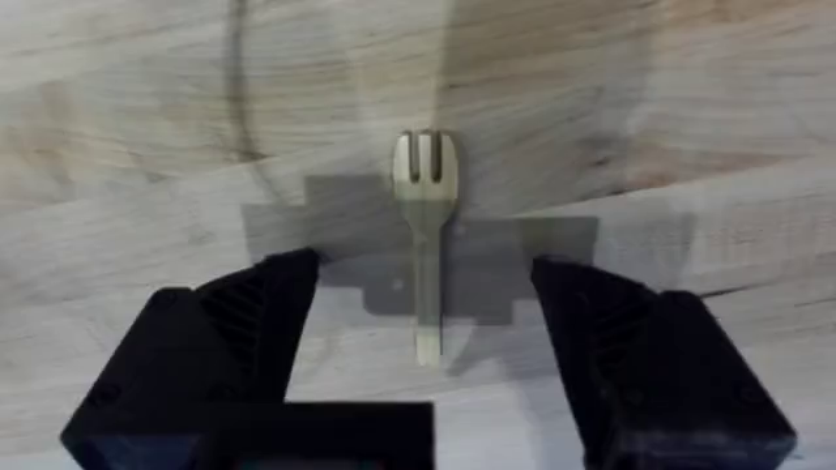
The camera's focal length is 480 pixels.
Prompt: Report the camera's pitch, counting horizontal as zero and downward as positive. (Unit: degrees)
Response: 62 deg

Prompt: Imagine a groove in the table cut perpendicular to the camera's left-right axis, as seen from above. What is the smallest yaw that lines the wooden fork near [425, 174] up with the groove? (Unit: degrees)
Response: 4 deg

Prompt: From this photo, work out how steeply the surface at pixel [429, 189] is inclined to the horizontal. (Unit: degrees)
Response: 7 deg

